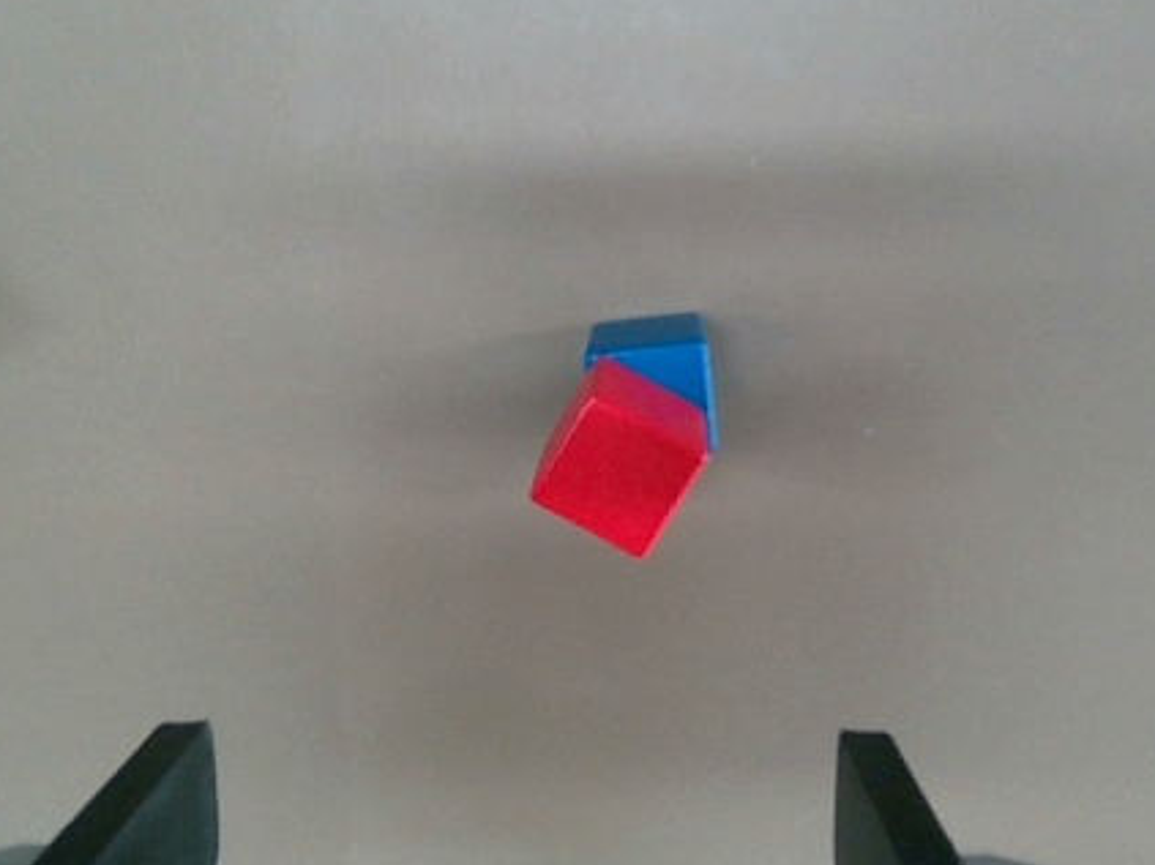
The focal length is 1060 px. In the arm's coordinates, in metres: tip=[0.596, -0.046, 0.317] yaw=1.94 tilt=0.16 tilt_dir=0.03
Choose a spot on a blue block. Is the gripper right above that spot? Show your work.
Blue block: pixel (667, 347)
Going straight down, the gripper lands at: (607, 329)
Offset right in the image ~ 0.025 m
Offset up in the image ~ -0.003 m
Image right, in the arm's axes = (cos(yaw), sin(yaw)) = (cos(1.94), sin(1.94)) = (-0.361, 0.933)
Image up, in the arm's axes = (-sin(yaw), cos(yaw)) = (-0.933, -0.361)
Move = offset right * image right + offset up * image up = 0.025 * (-0.361, 0.933) + (-0.003) * (-0.933, -0.361) = (-0.006, 0.024) m
New position = tip + move = (0.596, -0.046) + (-0.006, 0.024) = (0.590, -0.022) m
Distance to move = sqrt((-0.006)**2 + 0.024**2) = 0.025 m
Lined up (within 0.02 m)? 0.025 >= 0.02, so no
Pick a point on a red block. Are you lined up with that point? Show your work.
Red block: pixel (626, 457)
Going straight down, the gripper lands at: (607, 329)
Offset right in the image ~ 0.009 m
Offset up in the image ~ -0.032 m
Image right, in the arm's axes = (cos(yaw), sin(yaw)) = (cos(1.94), sin(1.94)) = (-0.361, 0.933)
Image up, in the arm's axes = (-sin(yaw), cos(yaw)) = (-0.933, -0.361)
Move = offset right * image right + offset up * image up = 0.009 * (-0.361, 0.933) + (-0.032) * (-0.933, -0.361) = (0.027, 0.020) m
New position = tip + move = (0.596, -0.046) + (0.027, 0.020) = (0.623, -0.026) m
Distance to move = sqrt(0.027**2 + 0.020**2) = 0.034 m
Lined up (within 0.02 m)? 0.034 >= 0.02, so no
